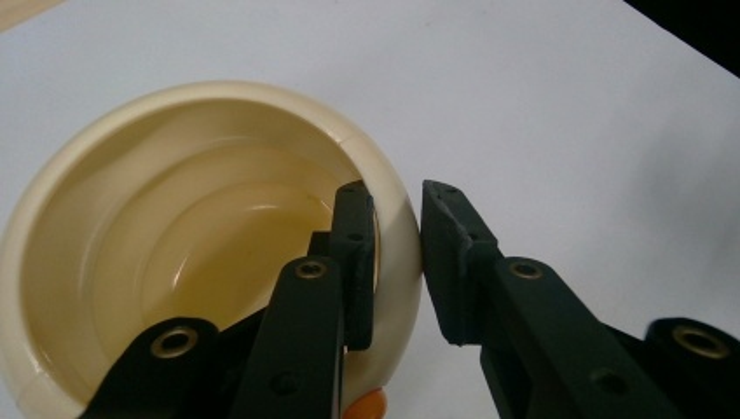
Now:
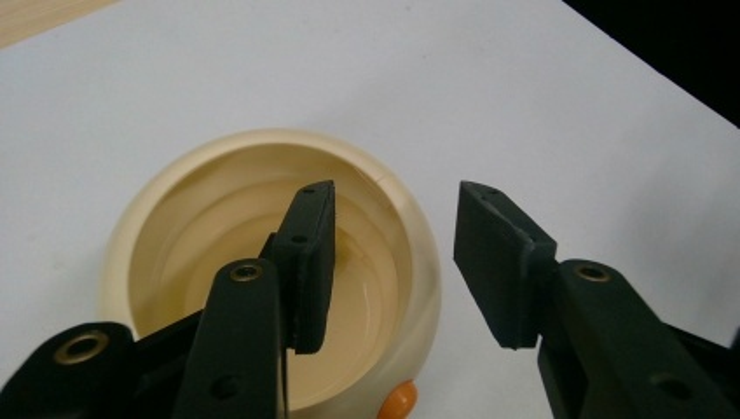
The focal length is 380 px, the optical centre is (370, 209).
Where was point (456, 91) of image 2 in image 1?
[464, 58]
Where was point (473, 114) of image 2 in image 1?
[483, 81]
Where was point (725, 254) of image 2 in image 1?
[730, 204]
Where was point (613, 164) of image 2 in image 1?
[621, 124]
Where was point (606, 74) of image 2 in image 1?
[610, 32]
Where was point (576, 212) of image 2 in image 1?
[589, 172]
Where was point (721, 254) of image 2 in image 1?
[727, 204]
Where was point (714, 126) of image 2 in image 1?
[717, 79]
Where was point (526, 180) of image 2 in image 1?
[538, 144]
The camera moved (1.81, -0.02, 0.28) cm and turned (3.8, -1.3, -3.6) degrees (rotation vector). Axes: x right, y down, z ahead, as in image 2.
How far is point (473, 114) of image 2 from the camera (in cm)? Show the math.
Match in image 1: (483, 81)
Lens distortion: small
Corrected for the turn = (483, 81) rotated by (-3.8, 1.3, 3.6) degrees = (497, 115)
Disparity in x = 497 - 473 = 24 px
Pixels from centre = 497 - 370 = 127 px
Depth = (focal length × move right - pixels from centre × move ahead) / disparity = (380 × 1.81 - 127 × 0.28) / 24 = (687.8 - 35.56) / 24 = 652.24 / 24 = 27.2 cm
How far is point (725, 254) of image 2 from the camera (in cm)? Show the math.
Match in image 1: (730, 204)
Lens distortion: small
Corrected for the turn = (730, 204) rotated by (-3.8, 1.3, 3.6) degrees = (747, 253)
Disparity in x = 747 - 725 = 22 px
Pixels from centre = 747 - 370 = 377 px
Depth = (focal length × move right - pixels from centre × move ahead) / disparity = (380 × 1.81 - 377 × 0.28) / 22 = (687.8 - 105.56) / 22 = 582.24 / 22 = 26.5 cm
